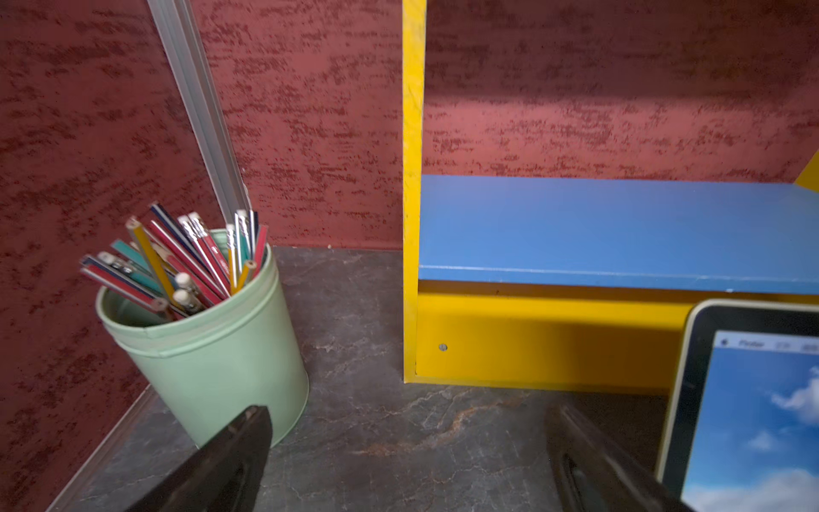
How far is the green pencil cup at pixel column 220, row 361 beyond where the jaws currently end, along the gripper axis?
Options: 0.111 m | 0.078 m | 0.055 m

0.078 m

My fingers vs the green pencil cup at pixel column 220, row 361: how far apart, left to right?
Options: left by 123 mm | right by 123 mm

left by 123 mm

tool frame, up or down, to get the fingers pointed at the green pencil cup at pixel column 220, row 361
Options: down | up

down

